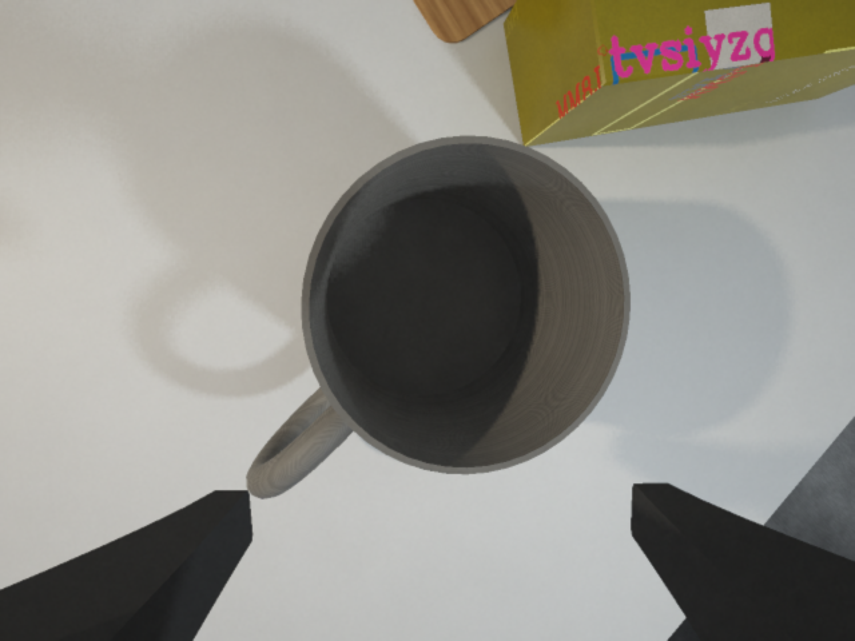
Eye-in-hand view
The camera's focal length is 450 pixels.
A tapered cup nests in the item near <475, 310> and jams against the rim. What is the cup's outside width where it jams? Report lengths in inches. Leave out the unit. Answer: 3.2
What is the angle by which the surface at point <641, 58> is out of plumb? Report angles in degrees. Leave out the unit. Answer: 90
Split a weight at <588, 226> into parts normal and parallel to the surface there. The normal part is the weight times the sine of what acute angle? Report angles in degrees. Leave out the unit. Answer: 0
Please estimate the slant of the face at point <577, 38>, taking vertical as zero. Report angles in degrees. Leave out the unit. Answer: 0
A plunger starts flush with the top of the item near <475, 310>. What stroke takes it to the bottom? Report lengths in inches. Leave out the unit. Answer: 3.0
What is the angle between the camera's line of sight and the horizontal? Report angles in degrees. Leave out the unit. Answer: 79
